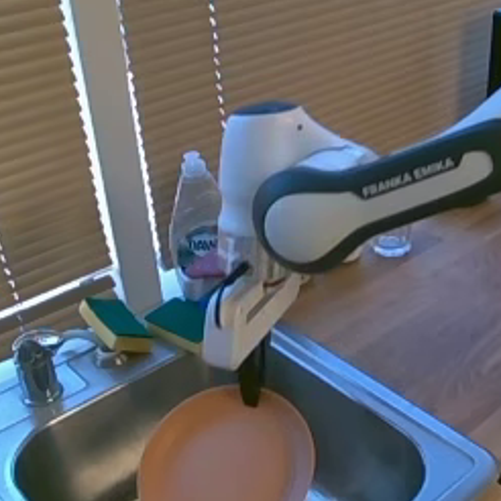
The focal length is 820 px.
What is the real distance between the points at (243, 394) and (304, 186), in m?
0.332
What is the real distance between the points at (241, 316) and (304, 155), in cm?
17.5
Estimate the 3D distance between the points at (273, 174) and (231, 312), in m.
0.146
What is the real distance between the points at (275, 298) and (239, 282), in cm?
8.8
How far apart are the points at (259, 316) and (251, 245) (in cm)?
8.7
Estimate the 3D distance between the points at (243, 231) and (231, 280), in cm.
5.4
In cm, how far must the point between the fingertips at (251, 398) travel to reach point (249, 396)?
1.1
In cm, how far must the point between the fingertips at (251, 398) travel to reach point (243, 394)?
1.4
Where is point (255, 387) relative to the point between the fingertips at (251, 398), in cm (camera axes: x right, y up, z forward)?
0.7, 1.6, -2.0
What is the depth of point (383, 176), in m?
0.714
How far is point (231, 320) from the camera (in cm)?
82.4
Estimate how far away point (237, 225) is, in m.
0.849
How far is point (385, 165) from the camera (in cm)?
71.5
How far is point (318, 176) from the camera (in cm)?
73.2
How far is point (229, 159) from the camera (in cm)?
83.1
